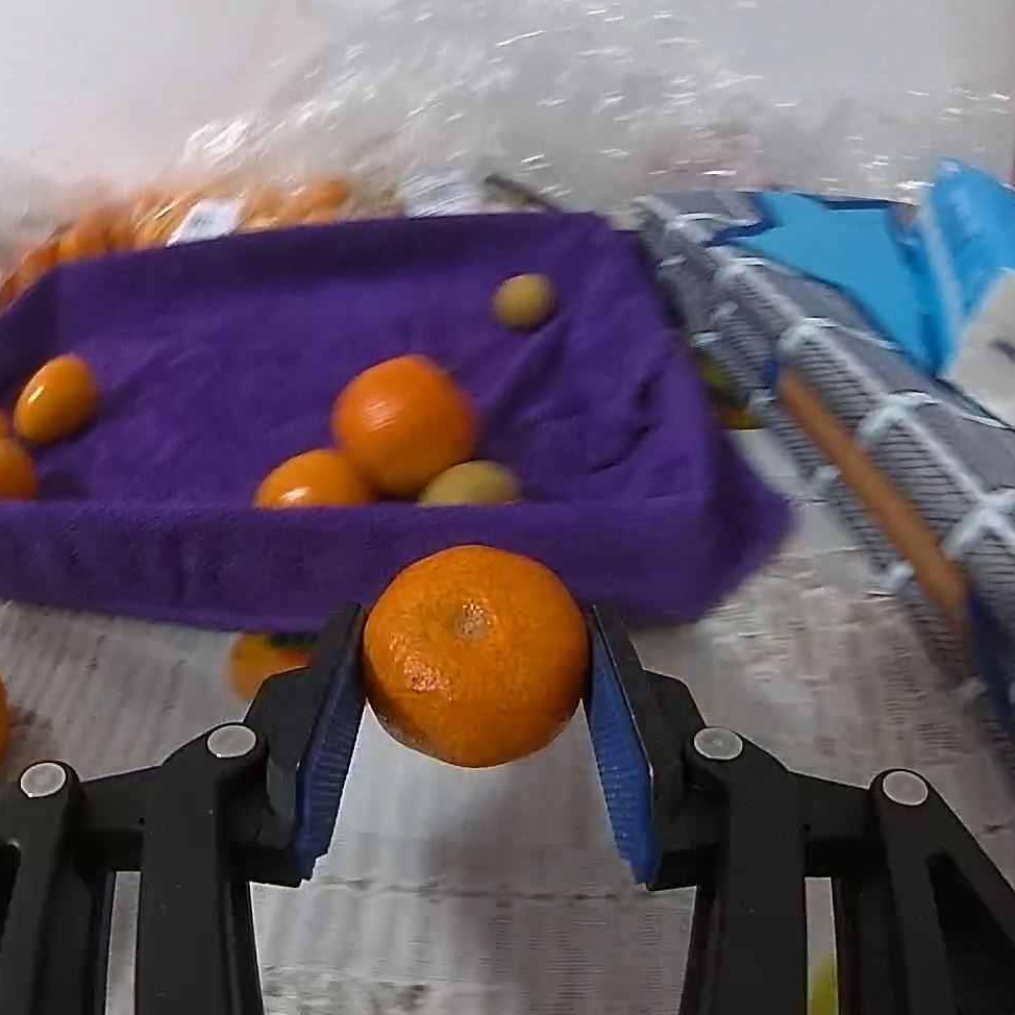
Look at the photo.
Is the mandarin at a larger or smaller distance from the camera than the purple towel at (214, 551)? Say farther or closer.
Closer.

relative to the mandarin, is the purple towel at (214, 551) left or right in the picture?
Left.

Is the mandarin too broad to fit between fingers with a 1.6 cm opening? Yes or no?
Yes.

